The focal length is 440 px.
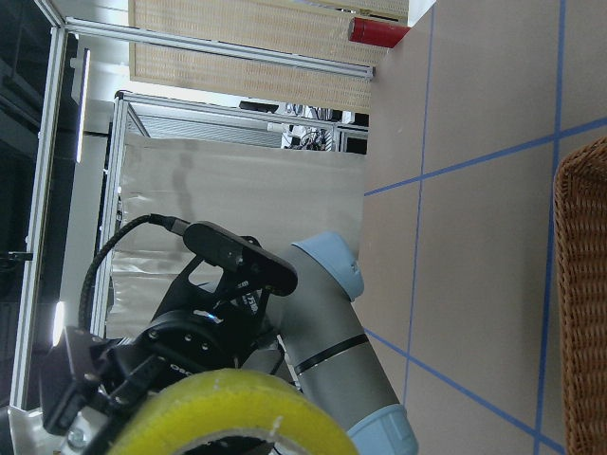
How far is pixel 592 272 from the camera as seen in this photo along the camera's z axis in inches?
18.62

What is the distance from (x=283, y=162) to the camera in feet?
6.42

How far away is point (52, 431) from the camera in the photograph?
0.799ft

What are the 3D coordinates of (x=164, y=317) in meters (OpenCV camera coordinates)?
(-0.105, 0.069, 0.330)

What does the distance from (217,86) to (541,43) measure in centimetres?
144.0

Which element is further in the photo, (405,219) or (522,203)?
(405,219)

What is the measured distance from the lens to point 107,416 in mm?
236

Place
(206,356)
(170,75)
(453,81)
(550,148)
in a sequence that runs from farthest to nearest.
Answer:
(170,75), (453,81), (550,148), (206,356)

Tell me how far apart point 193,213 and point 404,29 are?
1.10 metres

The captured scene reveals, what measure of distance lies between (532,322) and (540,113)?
0.30 metres

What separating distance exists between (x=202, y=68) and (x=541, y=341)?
1621 millimetres

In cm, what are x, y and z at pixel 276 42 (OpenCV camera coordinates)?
(-10.9, -73.6, 175.1)

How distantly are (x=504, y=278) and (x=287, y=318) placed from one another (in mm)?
426

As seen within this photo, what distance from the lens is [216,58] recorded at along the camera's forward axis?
1.77 metres

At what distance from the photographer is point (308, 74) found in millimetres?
1850

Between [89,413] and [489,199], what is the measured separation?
26.55 inches

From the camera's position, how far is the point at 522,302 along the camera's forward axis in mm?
639

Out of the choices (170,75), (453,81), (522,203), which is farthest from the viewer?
(170,75)

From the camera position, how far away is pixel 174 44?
1.29m

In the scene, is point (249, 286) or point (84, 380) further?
point (249, 286)

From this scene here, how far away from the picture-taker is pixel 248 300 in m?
0.35

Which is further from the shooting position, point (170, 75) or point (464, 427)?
point (170, 75)

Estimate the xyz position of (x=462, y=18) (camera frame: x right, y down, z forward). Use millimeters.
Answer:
(316, -414, 869)
